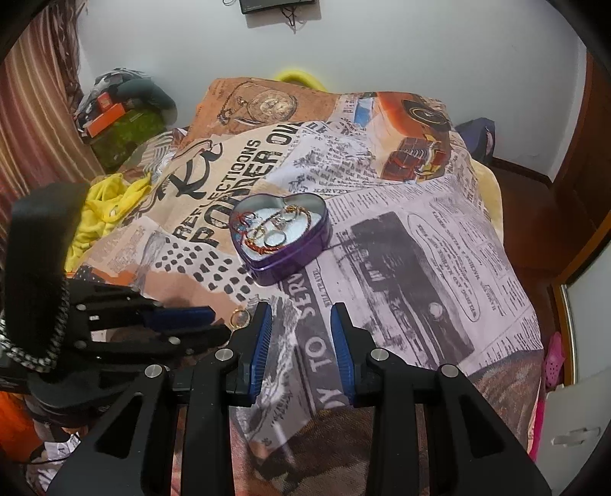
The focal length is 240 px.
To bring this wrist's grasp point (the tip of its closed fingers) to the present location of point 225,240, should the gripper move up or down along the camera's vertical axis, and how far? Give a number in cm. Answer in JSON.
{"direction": "up", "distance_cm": 5.0}

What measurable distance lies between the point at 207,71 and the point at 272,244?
61.30 inches

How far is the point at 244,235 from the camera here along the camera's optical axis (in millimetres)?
230

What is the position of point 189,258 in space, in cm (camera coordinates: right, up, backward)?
(-11.4, -0.7, -23.1)

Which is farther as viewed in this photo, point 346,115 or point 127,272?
point 346,115

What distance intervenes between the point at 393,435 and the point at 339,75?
4.831 feet

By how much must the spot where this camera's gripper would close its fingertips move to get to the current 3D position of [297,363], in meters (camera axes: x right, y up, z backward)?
(-0.001, -0.046, -0.032)

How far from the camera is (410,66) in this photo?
88.5 centimetres

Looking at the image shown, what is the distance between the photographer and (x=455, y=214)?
0.236 meters

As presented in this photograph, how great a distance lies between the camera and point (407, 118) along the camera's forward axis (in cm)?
49.3

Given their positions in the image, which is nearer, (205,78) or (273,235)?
(273,235)

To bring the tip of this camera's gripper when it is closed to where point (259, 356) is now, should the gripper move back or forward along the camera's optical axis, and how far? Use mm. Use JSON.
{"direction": "back", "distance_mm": 51}

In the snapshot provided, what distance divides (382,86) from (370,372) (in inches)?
57.62

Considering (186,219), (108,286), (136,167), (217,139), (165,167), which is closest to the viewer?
(108,286)

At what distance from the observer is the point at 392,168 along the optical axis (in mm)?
325

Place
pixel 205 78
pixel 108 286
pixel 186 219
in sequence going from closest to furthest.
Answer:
pixel 108 286 → pixel 186 219 → pixel 205 78

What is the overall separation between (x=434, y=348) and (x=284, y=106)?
1.997ft

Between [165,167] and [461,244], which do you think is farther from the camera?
[165,167]

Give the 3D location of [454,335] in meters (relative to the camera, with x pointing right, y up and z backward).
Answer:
(0.127, -0.067, -0.152)

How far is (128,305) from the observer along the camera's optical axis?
0.137m

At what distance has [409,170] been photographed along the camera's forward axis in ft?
1.071

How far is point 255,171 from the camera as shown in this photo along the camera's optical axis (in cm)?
32.4

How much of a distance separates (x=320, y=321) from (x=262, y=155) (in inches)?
10.64

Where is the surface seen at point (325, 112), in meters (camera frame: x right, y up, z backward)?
(0.072, 0.367, -0.541)

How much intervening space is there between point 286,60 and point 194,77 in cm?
63.8

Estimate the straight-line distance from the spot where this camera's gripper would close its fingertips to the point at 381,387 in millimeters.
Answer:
70

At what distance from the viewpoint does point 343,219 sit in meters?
0.255
